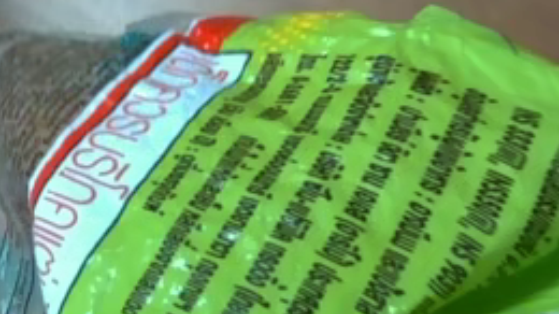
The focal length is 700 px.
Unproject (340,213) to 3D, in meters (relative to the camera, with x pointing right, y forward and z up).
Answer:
(0.006, 0.075, -0.006)

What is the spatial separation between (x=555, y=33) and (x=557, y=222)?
0.727 ft

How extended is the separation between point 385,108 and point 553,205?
1.9cm

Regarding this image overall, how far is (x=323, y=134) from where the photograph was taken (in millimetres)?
81

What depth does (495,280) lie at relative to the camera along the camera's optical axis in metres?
0.078

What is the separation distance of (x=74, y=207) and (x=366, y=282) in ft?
0.103

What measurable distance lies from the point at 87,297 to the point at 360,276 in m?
0.027

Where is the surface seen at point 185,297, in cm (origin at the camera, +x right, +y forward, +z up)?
(-0.9, 6.9, -1.4)

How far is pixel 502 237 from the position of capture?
76mm

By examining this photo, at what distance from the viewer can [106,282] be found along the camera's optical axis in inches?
2.73

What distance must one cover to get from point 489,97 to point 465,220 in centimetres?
1.7

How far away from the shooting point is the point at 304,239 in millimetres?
73

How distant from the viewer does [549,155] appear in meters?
0.082

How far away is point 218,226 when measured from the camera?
73 millimetres

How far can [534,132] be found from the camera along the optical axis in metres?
0.083

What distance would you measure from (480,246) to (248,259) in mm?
23

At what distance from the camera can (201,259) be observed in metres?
0.071

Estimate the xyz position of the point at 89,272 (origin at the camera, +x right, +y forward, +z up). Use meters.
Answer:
(-0.020, 0.070, -0.012)
